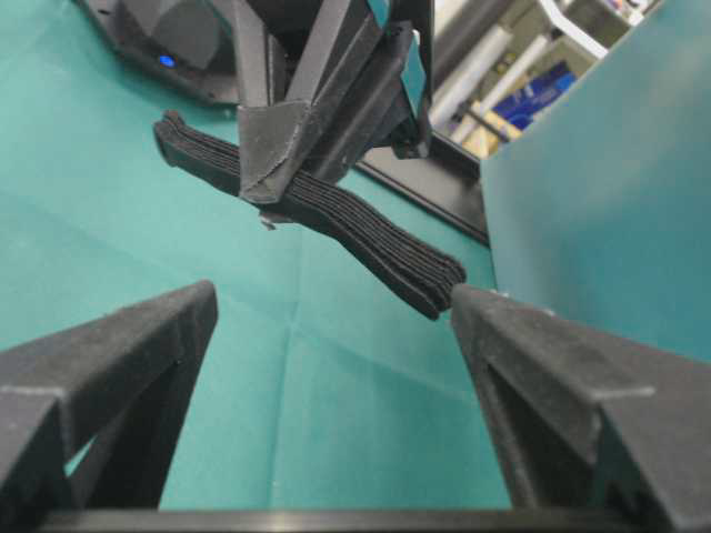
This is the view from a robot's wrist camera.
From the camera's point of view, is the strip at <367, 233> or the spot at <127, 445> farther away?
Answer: The strip at <367, 233>
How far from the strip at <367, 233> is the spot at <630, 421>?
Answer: 11.4 cm
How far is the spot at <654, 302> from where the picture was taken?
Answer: 54.8 cm
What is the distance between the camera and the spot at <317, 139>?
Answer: 22.1 cm
